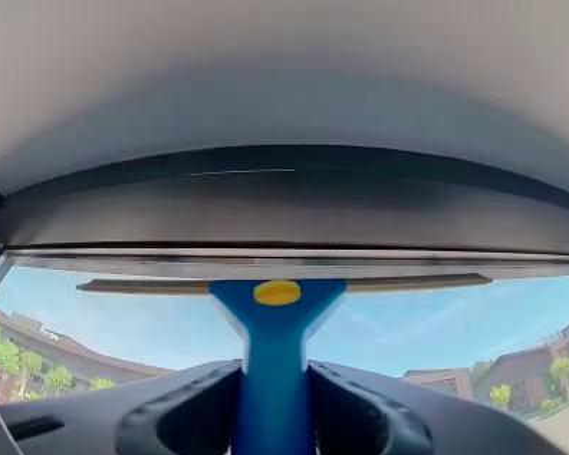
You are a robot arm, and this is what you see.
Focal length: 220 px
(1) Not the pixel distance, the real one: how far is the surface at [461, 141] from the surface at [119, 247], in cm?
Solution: I get 34.1 centimetres.
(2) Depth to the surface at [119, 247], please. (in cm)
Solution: Its depth is about 19.1 centimetres.
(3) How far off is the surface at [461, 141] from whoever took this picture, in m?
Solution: 0.160 metres, roughly.
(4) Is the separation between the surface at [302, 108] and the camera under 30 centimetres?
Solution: yes
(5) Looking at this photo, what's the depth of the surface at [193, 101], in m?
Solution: I'd estimate 0.150 metres.
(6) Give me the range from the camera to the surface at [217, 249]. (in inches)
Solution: The depth is 7.4 inches.
